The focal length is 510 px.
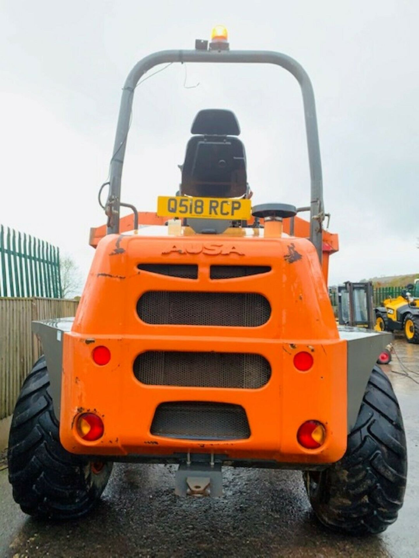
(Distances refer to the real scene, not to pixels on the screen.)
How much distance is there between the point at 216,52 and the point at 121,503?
3101 millimetres

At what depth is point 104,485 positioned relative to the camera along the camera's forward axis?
137 inches

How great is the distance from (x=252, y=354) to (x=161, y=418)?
551 millimetres

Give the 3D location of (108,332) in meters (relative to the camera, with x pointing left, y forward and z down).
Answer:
(0.48, 2.44, 0.26)

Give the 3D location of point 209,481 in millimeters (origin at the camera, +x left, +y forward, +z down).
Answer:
(2, 2426, 965)

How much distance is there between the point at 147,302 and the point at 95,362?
38 centimetres

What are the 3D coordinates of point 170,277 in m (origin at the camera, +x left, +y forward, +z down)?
(0.20, 2.54, -0.01)

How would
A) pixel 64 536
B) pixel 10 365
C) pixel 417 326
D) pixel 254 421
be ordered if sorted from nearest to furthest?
pixel 254 421
pixel 64 536
pixel 10 365
pixel 417 326

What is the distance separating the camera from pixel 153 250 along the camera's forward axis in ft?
8.34

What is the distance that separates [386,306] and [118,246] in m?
19.8

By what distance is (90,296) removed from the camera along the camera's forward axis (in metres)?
2.48

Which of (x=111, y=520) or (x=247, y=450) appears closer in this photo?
(x=247, y=450)

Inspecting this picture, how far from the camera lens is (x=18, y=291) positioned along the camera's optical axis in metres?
6.39

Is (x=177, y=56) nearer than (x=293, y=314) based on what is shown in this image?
No

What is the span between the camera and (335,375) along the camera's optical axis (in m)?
2.39

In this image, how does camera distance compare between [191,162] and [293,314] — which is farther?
[191,162]

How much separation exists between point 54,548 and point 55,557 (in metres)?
0.10

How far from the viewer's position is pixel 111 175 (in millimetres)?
3189

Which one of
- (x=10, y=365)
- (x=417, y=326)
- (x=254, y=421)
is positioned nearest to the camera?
(x=254, y=421)

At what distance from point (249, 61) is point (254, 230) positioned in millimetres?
1175

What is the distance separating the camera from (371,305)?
12.0 meters

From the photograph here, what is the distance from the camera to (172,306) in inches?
101

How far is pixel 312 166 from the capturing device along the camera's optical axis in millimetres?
3225
